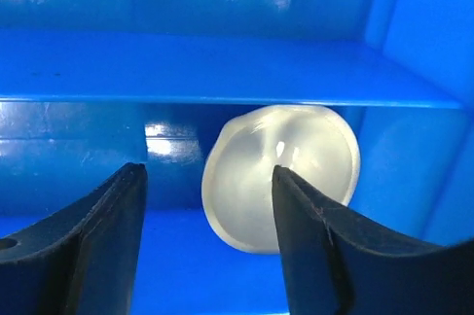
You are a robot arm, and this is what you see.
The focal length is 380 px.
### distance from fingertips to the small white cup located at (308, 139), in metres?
0.040 m

